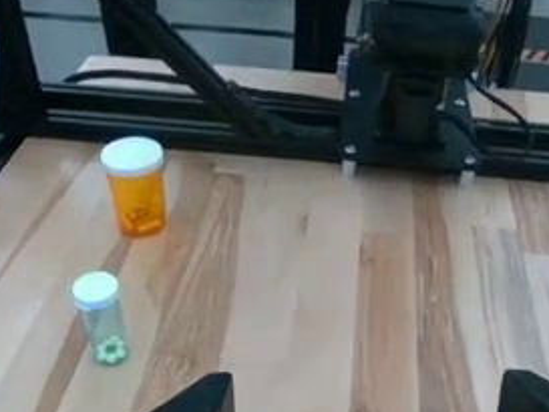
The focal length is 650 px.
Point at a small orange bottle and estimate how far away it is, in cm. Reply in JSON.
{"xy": [131, 157], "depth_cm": 48.5}
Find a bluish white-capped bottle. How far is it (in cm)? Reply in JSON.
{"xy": [95, 288], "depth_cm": 38.7}
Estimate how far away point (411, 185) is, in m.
0.588
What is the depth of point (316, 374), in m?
0.427
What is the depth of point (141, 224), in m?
0.513
